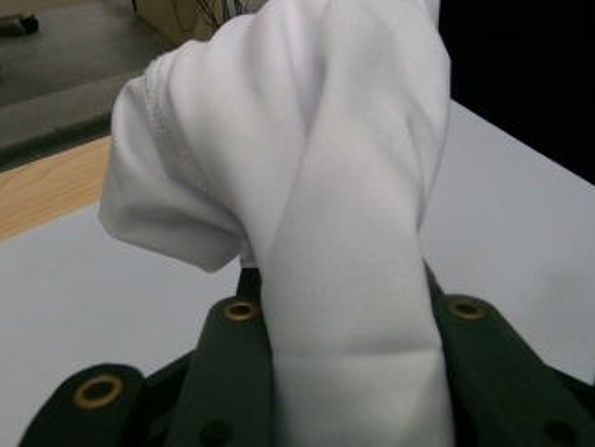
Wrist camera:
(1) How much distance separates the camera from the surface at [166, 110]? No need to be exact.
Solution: Around 9 centimeters.
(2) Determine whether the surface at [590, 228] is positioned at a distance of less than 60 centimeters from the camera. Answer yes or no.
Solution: yes
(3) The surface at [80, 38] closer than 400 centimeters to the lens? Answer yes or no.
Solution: yes
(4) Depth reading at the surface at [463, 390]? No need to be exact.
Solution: It's 6 centimeters away.
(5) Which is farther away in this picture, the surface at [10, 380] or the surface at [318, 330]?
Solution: I'd go with the surface at [10, 380].
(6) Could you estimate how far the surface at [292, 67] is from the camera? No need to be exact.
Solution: Its depth is about 8 centimeters.
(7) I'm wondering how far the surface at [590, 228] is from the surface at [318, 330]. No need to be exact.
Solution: Roughly 41 centimeters in a straight line.
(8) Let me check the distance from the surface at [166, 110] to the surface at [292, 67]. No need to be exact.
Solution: Around 3 centimeters.
